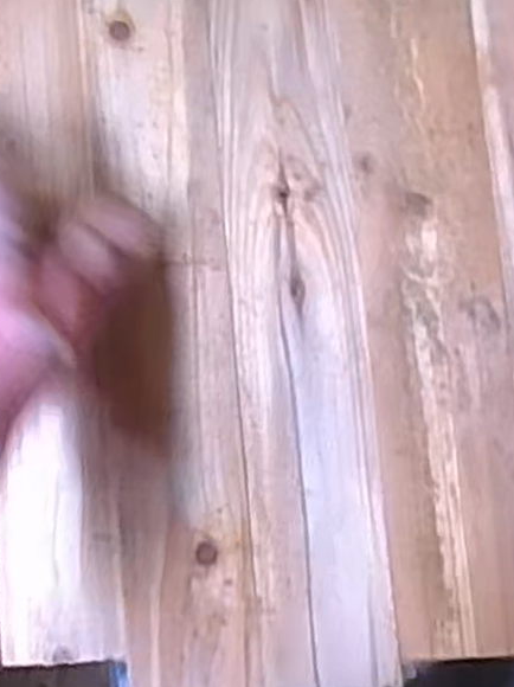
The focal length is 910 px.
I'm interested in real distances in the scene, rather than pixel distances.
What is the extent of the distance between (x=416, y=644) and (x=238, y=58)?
32.2cm

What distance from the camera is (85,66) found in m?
0.519

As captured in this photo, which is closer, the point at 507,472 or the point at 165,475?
the point at 507,472

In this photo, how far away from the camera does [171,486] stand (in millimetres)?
492

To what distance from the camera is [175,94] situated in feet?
1.654

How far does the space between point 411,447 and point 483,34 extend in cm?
21.8

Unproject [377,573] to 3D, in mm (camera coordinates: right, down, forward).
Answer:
(61, 117, 463)

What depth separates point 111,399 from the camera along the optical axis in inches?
19.82

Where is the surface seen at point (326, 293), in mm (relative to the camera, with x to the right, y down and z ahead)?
(37, -27, 477)

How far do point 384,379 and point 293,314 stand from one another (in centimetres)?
5.9

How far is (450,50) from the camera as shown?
1.538 ft

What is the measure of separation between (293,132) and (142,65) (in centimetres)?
9.5

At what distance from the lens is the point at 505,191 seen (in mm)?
456

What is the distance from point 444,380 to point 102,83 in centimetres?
25.2

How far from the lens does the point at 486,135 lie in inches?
18.14

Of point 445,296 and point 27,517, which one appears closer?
point 445,296

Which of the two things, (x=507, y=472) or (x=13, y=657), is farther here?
(x=13, y=657)

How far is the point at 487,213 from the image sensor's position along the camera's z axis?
0.458 metres

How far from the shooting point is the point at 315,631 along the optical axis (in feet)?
1.533

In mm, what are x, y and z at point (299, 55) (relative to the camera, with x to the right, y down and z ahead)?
(23, -156, 489)
